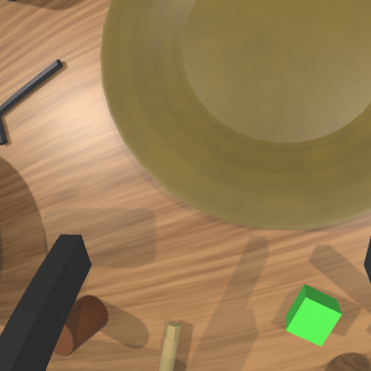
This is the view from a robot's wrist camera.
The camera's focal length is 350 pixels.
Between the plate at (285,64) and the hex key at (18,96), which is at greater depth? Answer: the hex key
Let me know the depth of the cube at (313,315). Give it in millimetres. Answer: around 176 millimetres
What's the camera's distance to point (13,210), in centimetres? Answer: around 26.4 centimetres
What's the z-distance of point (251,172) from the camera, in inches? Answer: around 7.7 inches
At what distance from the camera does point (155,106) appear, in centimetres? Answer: around 20.8 centimetres
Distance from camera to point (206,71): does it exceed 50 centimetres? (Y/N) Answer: N
